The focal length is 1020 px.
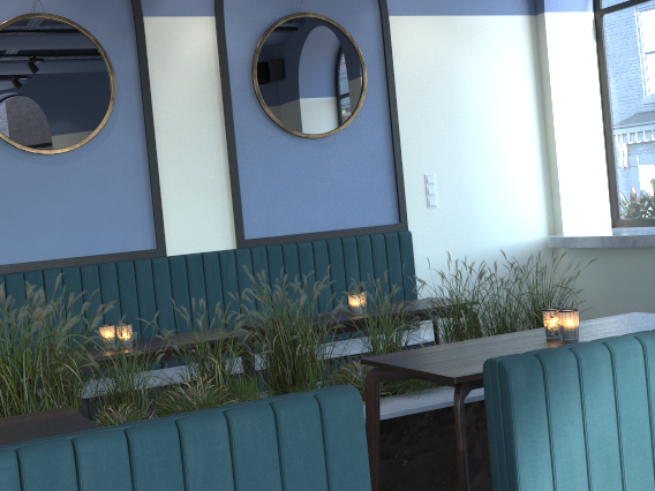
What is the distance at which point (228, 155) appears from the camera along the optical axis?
6701 millimetres

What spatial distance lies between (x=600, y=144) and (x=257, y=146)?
9.24 ft

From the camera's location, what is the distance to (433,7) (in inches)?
292

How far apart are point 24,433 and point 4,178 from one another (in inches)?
128

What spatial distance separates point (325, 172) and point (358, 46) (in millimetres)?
913

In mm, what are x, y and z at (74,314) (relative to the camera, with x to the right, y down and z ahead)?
(-1535, 416, 6210)

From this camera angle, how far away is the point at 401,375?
13.2 feet

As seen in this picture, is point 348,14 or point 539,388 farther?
point 348,14

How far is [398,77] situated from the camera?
7.28 meters

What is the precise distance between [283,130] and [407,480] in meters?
3.10

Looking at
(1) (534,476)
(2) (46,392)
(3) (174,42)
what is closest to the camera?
(1) (534,476)

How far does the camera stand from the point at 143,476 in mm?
2123

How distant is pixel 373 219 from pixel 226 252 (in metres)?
1.14

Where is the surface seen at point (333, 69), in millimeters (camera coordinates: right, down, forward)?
(44, -1213, 7044)

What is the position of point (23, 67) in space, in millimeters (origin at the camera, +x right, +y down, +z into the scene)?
(-1830, -1073, 6153)

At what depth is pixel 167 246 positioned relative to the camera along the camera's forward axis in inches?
258

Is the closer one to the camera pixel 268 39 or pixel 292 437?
pixel 292 437

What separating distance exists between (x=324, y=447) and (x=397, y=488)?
2.21 metres

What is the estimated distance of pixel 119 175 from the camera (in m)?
6.41

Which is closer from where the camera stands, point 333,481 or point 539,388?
point 333,481

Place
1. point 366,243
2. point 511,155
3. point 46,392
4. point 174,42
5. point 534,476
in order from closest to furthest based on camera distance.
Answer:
point 534,476 → point 46,392 → point 174,42 → point 366,243 → point 511,155

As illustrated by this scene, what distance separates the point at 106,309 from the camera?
432cm

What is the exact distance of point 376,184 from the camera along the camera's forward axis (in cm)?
720
